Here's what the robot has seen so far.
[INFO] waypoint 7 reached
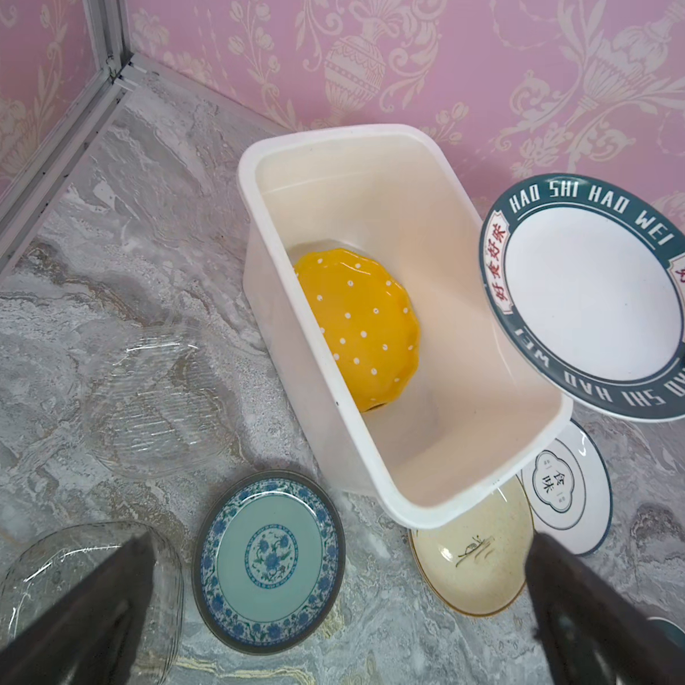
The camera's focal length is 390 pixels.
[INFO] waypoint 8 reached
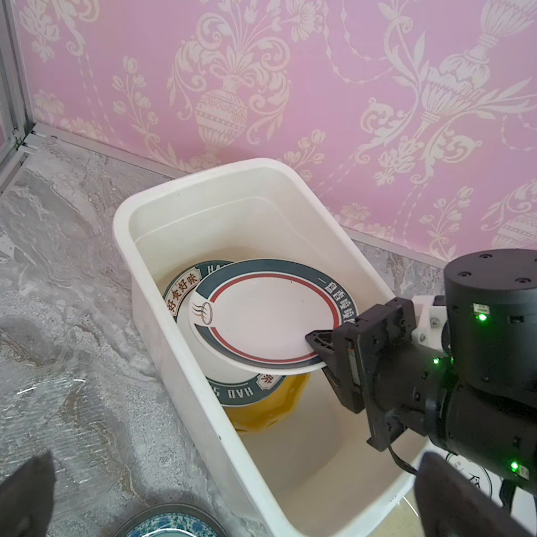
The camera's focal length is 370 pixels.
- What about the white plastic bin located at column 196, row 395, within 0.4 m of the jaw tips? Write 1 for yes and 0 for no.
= 1
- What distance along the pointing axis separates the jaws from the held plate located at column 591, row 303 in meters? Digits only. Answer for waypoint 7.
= 0.193
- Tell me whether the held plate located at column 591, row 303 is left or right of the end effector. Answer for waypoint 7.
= right
